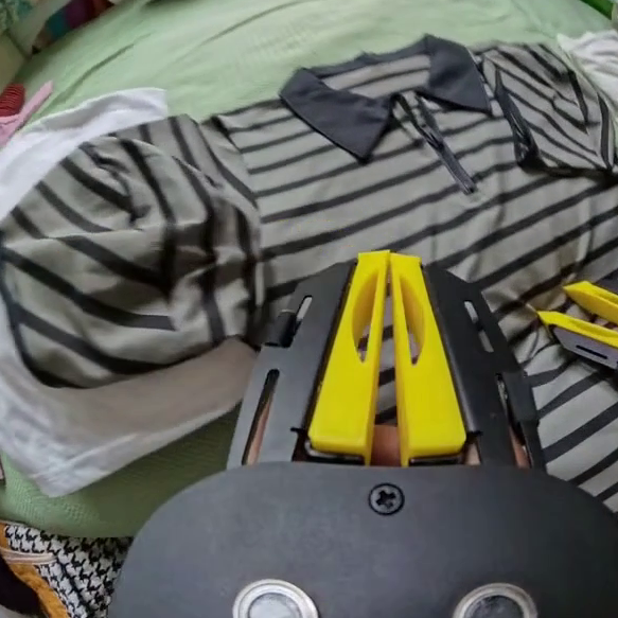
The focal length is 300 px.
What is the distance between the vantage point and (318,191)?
1.079ft

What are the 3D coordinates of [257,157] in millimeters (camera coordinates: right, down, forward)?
(-74, -186, 349)

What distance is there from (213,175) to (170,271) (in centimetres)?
16.2

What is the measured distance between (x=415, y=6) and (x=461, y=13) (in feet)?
0.351

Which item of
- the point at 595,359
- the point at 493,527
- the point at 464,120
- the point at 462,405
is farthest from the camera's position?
the point at 464,120

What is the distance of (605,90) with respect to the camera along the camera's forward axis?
247 mm

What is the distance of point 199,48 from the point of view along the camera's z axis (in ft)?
1.507

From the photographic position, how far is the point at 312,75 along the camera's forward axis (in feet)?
1.197

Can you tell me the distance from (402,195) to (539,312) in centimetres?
21.0

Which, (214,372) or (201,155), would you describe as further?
(201,155)

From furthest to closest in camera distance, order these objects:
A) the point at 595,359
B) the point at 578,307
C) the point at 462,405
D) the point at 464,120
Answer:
the point at 464,120 → the point at 578,307 → the point at 595,359 → the point at 462,405

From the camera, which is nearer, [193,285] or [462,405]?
[462,405]

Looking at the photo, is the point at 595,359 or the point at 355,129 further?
the point at 355,129

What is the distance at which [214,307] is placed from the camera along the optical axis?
241mm

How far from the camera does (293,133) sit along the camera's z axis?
354mm

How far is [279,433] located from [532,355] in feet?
1.051

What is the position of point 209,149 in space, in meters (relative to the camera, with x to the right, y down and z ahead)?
(-0.141, -0.199, 0.353)

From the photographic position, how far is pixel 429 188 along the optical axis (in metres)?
0.305

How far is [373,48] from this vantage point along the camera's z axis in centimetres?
37.5

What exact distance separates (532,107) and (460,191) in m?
0.210

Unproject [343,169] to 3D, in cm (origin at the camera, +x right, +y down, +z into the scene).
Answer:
(3.6, -16.7, 33.2)

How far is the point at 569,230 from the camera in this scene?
25.4 centimetres

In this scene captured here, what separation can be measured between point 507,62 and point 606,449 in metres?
0.563
